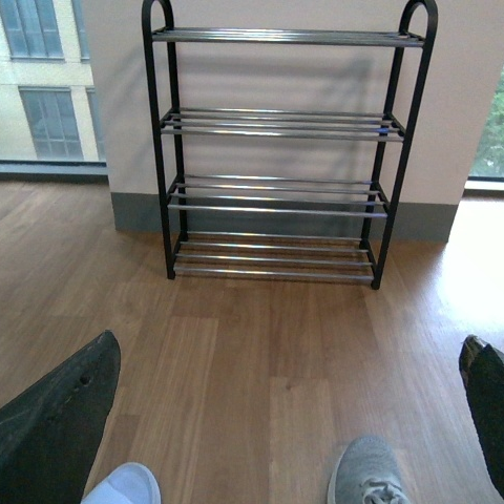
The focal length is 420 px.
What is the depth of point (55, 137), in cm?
145.7
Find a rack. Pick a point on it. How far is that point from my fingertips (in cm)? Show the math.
Where the fingertips would meet: at (284, 345), depth ≈ 10.2 cm
Rack: at (345, 257), depth ≈ 102.9 cm
Ahead = object depth - fingertip depth = 102.9 - 10.2 = 92.7 cm
Right of the fingertips ≈ 23.1 cm
Down from the fingertips ≈ -1.9 cm
Distance = √(ahead² + right² + down²) = √(92.7² + 23.1² + (-1.9)²) = 95.6 cm
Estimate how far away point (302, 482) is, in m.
0.567
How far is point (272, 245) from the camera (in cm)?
109.3
